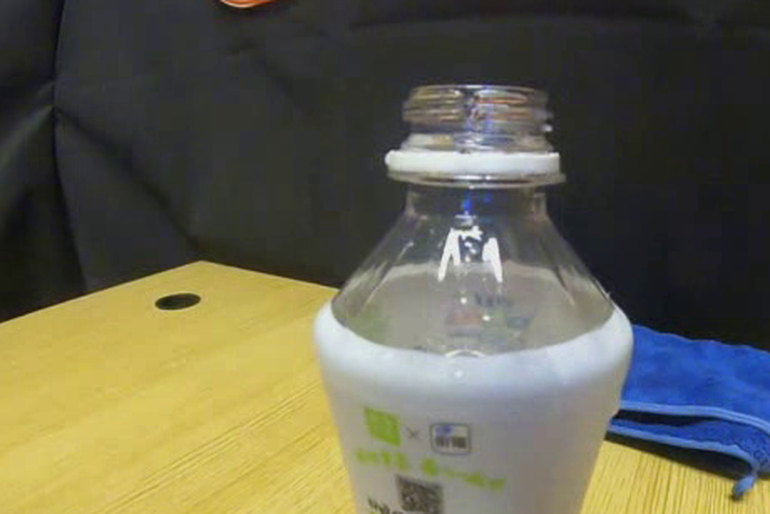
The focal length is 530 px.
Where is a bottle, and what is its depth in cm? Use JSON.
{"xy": [472, 332], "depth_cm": 8.3}
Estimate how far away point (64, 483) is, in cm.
24.4
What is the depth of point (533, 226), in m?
0.094
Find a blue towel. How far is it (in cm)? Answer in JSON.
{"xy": [710, 394], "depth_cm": 28.8}
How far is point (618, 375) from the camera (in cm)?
8.8
